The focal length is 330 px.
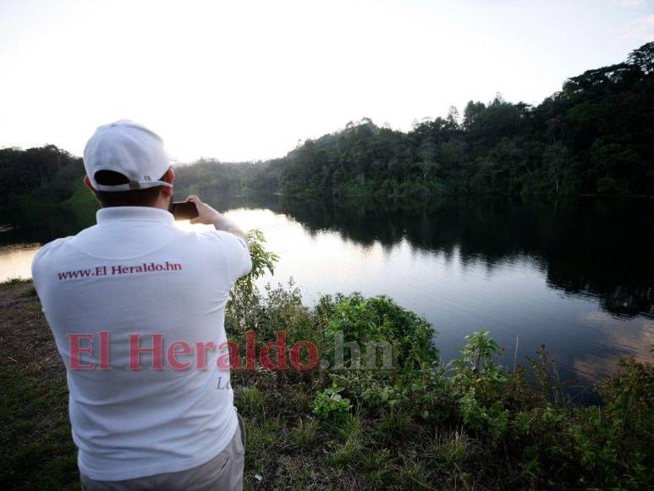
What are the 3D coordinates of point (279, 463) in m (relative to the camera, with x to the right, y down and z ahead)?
(-0.41, 1.86, 2.84)

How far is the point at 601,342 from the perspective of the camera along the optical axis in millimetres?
10031

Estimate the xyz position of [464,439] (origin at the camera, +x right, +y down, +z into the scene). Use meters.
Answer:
(1.20, 1.71, 2.91)

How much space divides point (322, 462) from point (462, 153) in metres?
71.1

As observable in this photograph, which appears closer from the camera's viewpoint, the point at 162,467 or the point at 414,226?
the point at 162,467

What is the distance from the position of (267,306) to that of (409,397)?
389 cm

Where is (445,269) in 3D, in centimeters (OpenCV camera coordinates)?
(656, 133, 1836)

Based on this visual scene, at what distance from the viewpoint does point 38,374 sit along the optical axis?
14.7 feet

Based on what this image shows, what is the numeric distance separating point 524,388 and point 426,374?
109cm

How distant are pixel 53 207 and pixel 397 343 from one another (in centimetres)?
8593

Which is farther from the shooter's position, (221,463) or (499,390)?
(499,390)

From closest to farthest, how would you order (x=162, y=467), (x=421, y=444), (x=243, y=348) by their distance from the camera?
(x=162, y=467), (x=421, y=444), (x=243, y=348)

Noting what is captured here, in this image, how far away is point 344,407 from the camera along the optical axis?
337 cm

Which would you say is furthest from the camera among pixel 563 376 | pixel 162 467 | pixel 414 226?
pixel 414 226

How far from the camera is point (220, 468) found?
1177mm

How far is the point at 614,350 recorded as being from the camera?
31.5ft

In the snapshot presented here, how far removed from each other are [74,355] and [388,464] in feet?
8.59

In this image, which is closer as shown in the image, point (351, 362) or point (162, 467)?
point (162, 467)

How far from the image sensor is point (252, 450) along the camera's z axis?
2.93m

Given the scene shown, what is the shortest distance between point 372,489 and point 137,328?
2.46 m

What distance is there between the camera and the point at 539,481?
2582 millimetres

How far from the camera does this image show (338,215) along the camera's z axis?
45.4m

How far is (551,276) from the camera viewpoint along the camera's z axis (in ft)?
53.2
